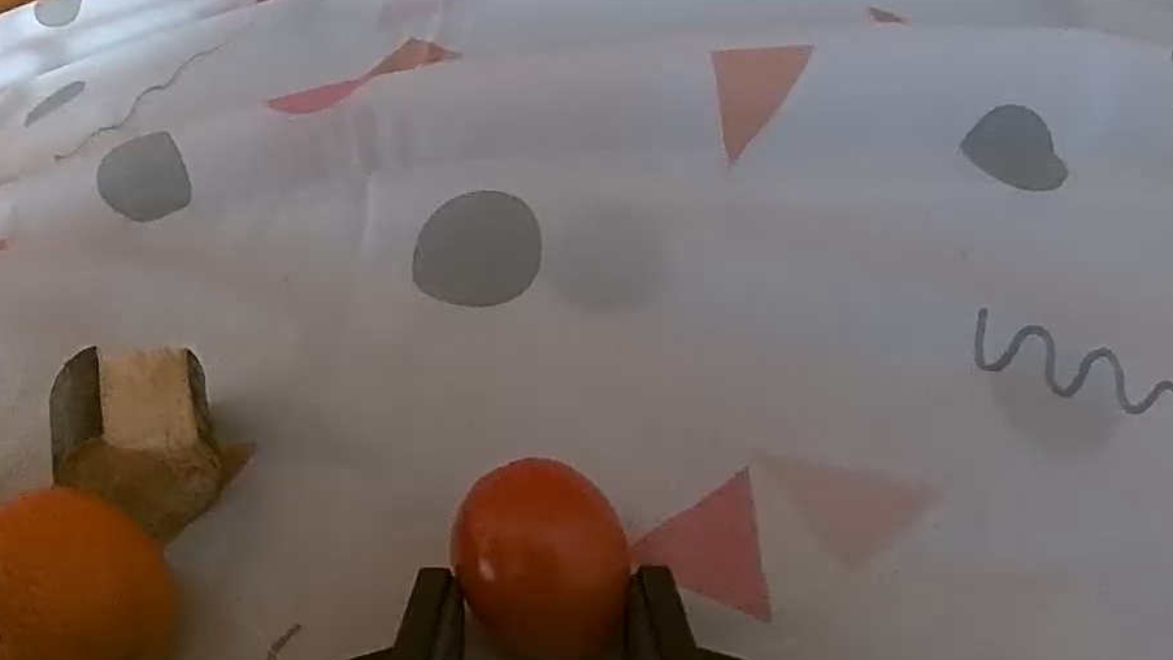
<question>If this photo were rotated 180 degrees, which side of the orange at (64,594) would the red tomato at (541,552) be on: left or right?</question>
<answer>left</answer>
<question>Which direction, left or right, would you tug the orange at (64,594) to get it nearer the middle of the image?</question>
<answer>right</answer>
